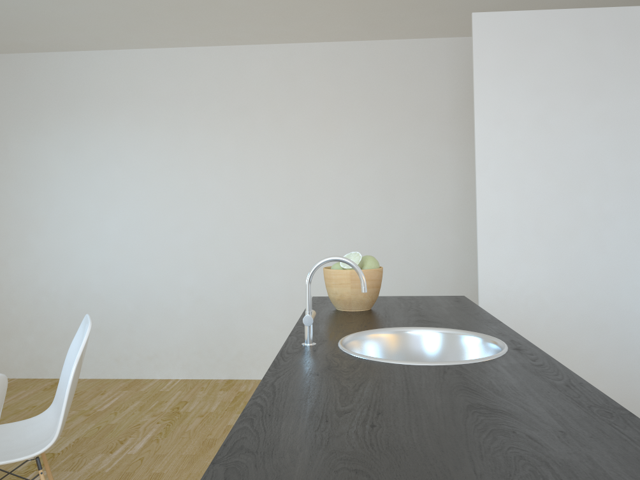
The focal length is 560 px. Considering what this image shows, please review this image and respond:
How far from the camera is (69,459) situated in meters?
3.09

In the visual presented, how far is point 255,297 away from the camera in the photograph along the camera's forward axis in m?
4.57

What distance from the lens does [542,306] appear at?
3.09 meters

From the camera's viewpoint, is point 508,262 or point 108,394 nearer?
point 508,262

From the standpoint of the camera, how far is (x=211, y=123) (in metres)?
4.55

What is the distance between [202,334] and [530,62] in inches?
124

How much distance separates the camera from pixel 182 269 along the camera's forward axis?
460 cm

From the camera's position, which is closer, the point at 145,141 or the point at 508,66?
the point at 508,66

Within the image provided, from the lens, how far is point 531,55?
9.99 feet

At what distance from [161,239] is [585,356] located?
125 inches

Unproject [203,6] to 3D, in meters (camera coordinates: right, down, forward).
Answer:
(-0.78, -1.56, 3.68)

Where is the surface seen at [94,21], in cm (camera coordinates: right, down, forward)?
(-161, -156, 393)

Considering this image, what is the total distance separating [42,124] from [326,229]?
8.28 feet

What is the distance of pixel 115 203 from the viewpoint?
15.2ft

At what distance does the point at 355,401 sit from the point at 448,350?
2.11 feet

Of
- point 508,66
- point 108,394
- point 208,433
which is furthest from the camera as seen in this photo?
point 108,394

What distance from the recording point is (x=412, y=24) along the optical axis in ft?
13.4

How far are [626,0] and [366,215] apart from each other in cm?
234

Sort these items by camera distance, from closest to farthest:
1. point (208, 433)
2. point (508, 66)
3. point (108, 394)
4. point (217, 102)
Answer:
1. point (508, 66)
2. point (208, 433)
3. point (108, 394)
4. point (217, 102)

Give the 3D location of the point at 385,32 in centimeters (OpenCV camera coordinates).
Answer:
(50, -160, 424)

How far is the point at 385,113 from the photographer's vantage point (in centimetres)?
445

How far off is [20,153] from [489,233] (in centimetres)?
383

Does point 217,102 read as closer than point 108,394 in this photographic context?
No
